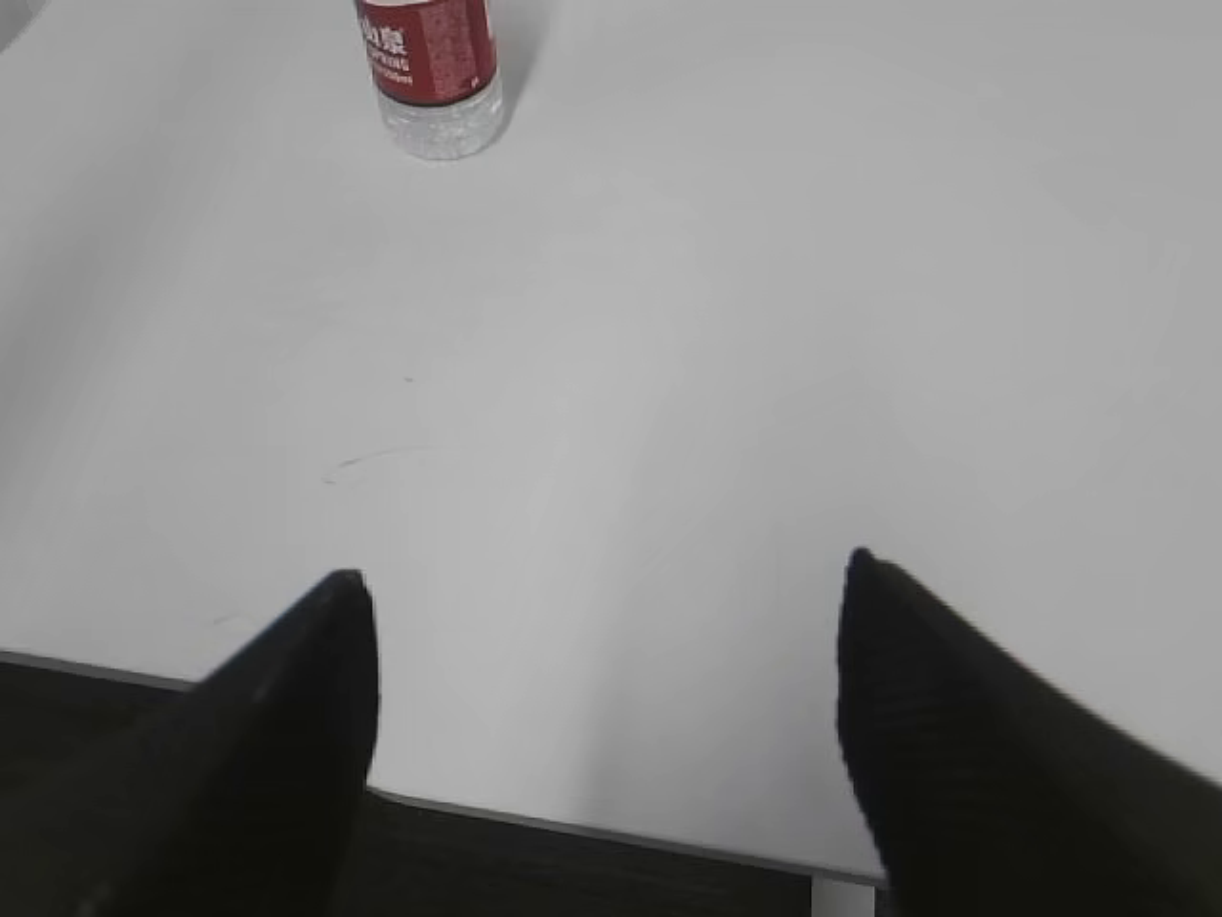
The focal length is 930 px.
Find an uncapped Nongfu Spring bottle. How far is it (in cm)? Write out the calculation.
Position in the image: (432, 67)
Endpoints: (373, 85), (499, 66)
Apparent size = √((499 - 373)² + (85 - 66)²) = 127 px
Physical size ≈ 6.0 cm
Depth = focal length × physical size / apparent size = 930 × 6.0 / 127 = 43.9 cm
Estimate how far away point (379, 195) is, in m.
0.463
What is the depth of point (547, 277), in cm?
43.1
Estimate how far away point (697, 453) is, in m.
0.378
